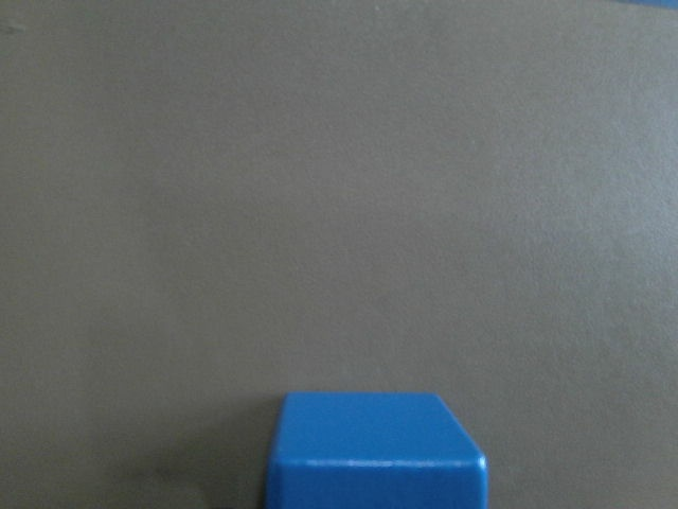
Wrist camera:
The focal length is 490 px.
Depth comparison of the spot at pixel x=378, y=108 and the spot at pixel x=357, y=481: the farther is the spot at pixel x=378, y=108.
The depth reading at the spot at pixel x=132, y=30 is 17.1 centimeters.
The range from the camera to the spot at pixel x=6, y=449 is 16.8 centimeters.
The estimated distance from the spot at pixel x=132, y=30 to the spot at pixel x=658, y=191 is 20.0 centimeters.
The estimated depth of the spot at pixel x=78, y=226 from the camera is 17.0 centimeters.
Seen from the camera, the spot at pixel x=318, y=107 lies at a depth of 17.8 centimeters.
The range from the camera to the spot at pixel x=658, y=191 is 18.2 centimeters.
